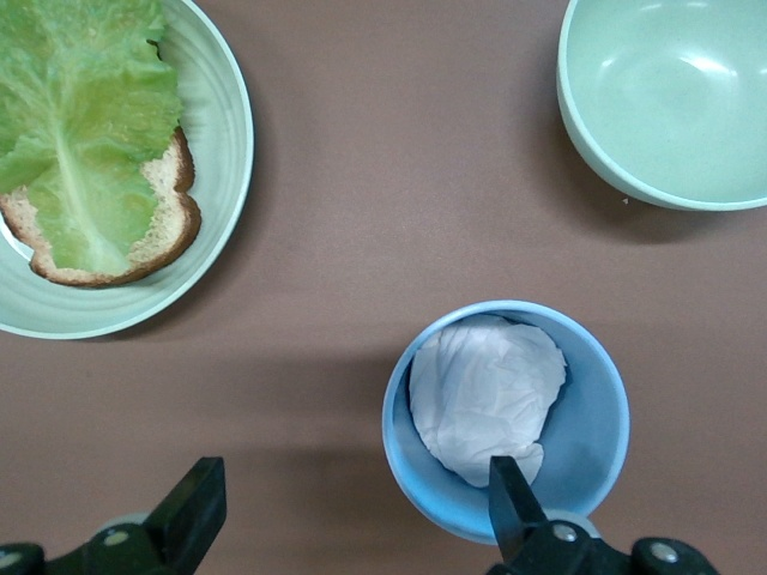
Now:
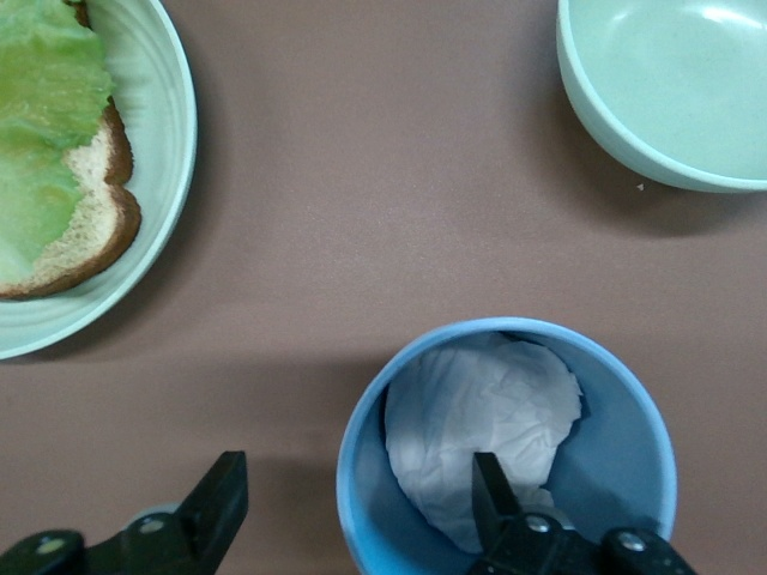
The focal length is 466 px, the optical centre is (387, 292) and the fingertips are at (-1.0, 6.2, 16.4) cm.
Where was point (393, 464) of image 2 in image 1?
[416, 422]
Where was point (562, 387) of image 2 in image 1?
[551, 360]
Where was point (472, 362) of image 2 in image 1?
[481, 341]
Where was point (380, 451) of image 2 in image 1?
[407, 413]
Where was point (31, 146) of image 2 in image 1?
[116, 160]
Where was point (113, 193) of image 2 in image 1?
[181, 199]
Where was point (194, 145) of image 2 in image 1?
[252, 160]
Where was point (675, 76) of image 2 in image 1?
[657, 107]
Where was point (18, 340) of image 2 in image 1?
[99, 323]
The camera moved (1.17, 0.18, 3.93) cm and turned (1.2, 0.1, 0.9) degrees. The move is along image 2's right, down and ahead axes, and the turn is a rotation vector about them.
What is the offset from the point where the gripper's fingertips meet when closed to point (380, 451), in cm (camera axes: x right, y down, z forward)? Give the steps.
Same point in image 1: (407, 413)
Lens distortion: small
Without the rotation = (407, 413) rotated by (-1.2, -0.1, -0.9) degrees = (408, 423)
Shift in x = 408 − 380 = 28 px
Pixels from centre = 408 − 387 = 21 px
Depth = (focal length × move right − pixels from centre × move ahead) ÷ shift = (466 × 1.17 − 21 × 3.93) ÷ 28 = (545.22 − 82.53) ÷ 28 = 462.69 ÷ 28 = 16.5 cm
Right of the camera = (x − centre x) × depth ÷ focal length = (380 − 387) × 16.5 ÷ 466 = -0.2 cm
Down from the camera = (y − centre y) × depth ÷ focal length = (451 − 292) × 16.5 ÷ 466 = 5.6 cm
From the fingertips = (right, down, depth) − fingertips = (-0.2, 5.6, 16.5) − (-1.0, 6.2, 16.4) = (0.8, -0.6, 0.1) cm
Between the fingers? yes
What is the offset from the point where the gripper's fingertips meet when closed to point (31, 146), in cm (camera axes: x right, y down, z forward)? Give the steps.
Same point in image 1: (116, 160)
Lens distortion: small
Without the rotation = (116, 160) rotated by (-1.2, -0.1, -0.9) degrees = (114, 175)
Shift in x = 114 − 31 = 83 px
Pixels from centre = 114 − 387 = -273 px
Depth = (focal length × move right − pixels from centre × move ahead) ÷ shift = (466 × 1.17 − (-273) × 3.93) ÷ 83 = (545.22 − (-1072.89)) ÷ 83 = 1618.11 ÷ 83 = 19.5 cm
Right of the camera ≈ -15.1 cm
Down from the camera ≈ -6.2 cm
From the fingertips = (right, down, depth) − fingertips = (-15.1, -6.2, 19.5) − (-1.0, 6.2, 16.4) = (-14.1, -12.4, 3.1) cm
Between the fingers? no
